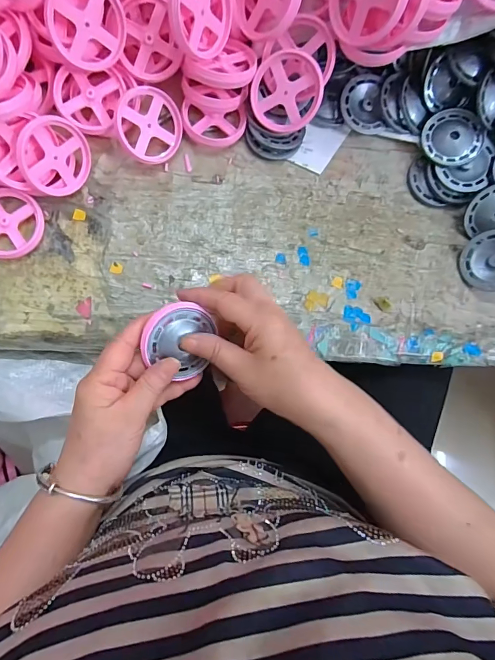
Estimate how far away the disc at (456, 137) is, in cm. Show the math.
Opposite edges: (420, 137), (485, 137)
Real size ≈ 6.4 cm
Size in the image = 485 - 420 = 65 px
Focal length ≈ 390 px
Distance from the camera = focal length * real size / size in the image = 390 * 6.4 / 65 = 38.4 cm
